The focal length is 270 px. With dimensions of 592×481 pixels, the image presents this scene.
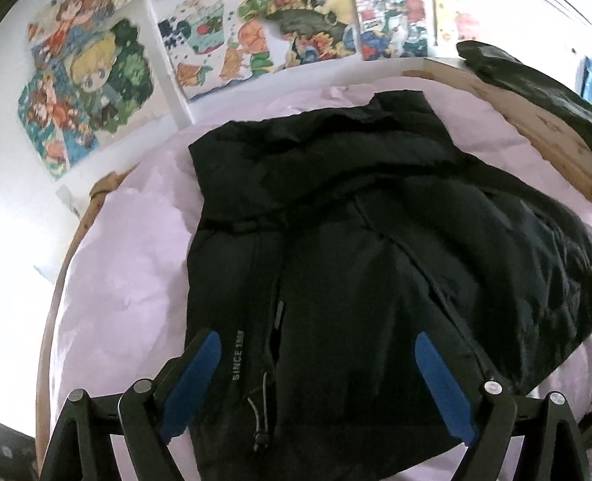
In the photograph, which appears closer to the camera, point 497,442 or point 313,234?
point 497,442

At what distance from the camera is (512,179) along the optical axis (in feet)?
0.949

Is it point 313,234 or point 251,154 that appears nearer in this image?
point 313,234

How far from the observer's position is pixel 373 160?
1.124 ft

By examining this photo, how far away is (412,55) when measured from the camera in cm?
64.7

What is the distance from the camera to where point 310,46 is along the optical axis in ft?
1.959

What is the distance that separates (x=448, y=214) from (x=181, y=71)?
0.703m

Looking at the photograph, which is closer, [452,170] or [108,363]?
[108,363]

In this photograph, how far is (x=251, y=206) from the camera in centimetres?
36.3

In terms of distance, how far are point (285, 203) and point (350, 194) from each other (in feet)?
0.293

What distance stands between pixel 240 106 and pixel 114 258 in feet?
1.744

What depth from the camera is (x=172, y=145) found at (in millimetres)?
529

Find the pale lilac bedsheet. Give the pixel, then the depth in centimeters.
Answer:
[125,269], 29.7 centimeters

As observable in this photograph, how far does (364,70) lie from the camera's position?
0.670 m

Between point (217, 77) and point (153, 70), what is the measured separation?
18.6 centimetres

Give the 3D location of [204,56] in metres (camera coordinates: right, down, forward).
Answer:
(-0.249, -0.489, 0.541)

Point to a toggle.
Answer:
(262, 436)

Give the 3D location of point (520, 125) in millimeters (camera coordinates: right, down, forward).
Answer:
(496, -275, 387)

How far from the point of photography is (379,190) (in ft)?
1.121
